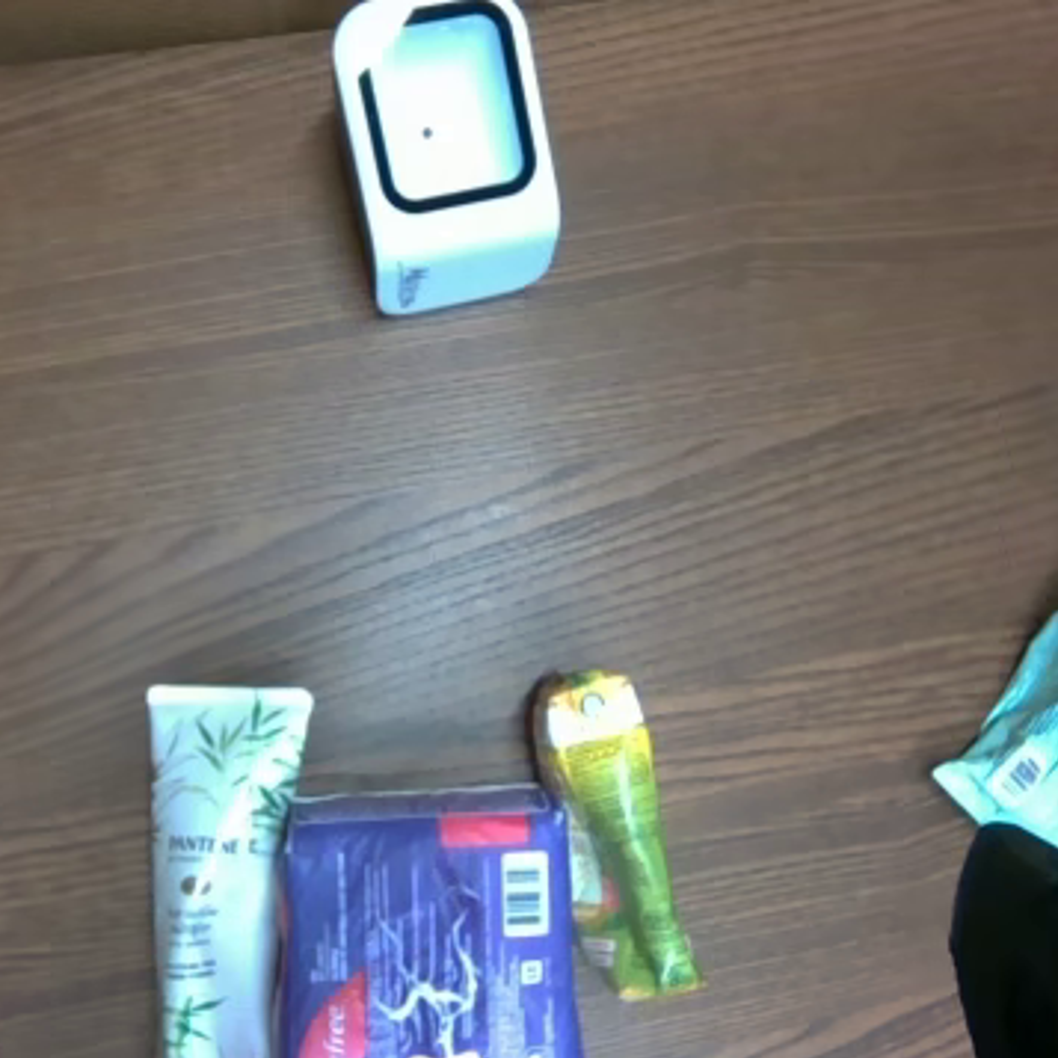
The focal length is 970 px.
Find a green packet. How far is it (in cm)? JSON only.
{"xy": [591, 727], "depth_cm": 40.8}
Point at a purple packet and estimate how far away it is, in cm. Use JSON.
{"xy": [425, 872], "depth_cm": 39.2}
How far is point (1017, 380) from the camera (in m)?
0.519
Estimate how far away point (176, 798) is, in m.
0.416
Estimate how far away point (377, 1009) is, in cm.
38.6
